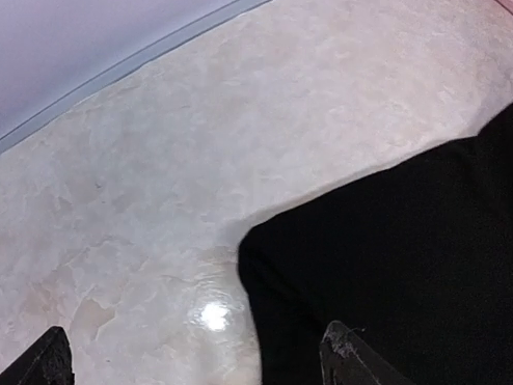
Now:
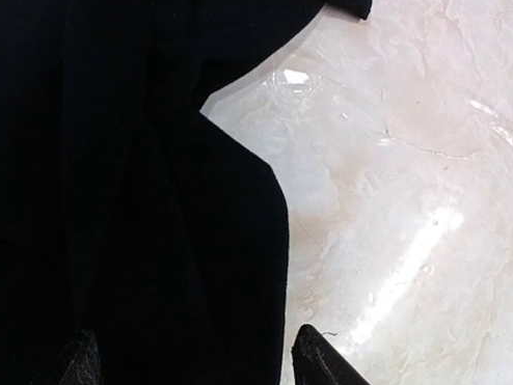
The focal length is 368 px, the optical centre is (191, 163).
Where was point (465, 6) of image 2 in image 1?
out of view
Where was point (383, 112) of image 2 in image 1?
out of view
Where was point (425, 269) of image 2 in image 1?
out of view
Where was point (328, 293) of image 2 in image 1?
out of view
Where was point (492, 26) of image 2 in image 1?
out of view
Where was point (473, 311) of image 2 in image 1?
out of view
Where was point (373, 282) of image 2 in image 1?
out of view
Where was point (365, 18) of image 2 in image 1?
out of view
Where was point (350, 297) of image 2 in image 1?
out of view
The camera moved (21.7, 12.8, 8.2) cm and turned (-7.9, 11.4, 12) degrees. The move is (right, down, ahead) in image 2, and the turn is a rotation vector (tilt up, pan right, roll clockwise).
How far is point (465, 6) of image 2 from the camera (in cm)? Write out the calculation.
In image 1: out of view, so can't triangulate
Depth ~ 17.7 cm
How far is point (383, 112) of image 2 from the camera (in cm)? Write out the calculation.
In image 1: out of view, so can't triangulate
Depth ~ 15.9 cm
